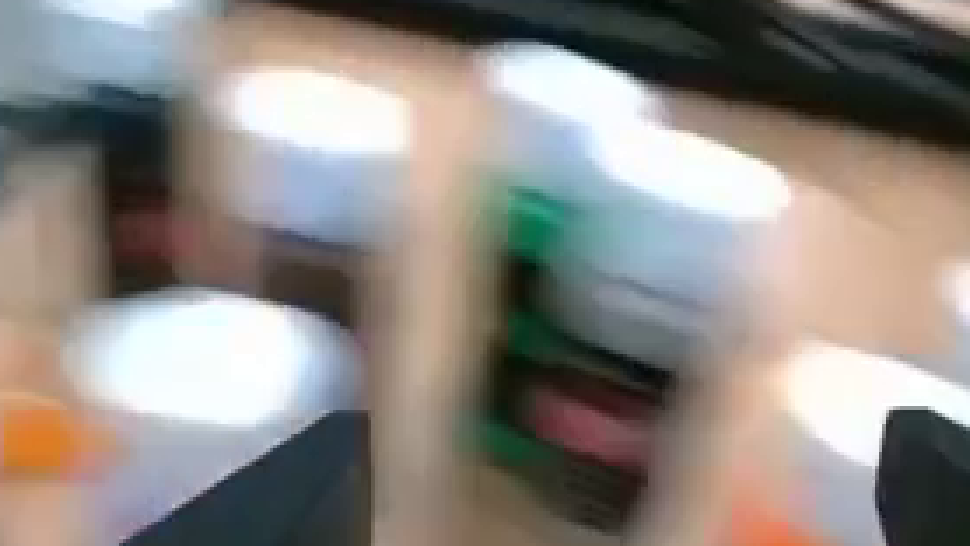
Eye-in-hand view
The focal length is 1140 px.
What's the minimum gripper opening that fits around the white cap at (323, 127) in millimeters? 29mm
